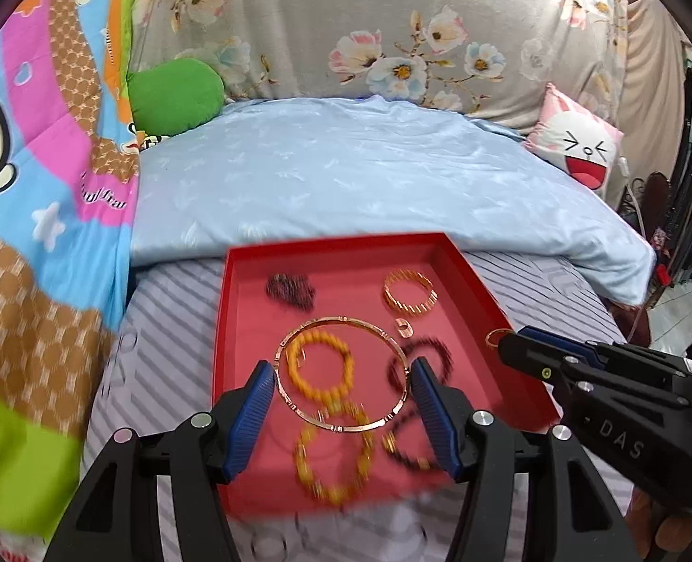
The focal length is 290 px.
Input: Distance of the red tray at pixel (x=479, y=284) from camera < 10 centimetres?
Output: no
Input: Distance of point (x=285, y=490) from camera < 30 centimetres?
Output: yes
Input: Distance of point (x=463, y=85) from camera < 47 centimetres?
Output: no
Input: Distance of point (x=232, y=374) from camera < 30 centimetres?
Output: yes
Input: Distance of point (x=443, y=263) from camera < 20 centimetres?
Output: no
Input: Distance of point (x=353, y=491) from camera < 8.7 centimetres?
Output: no
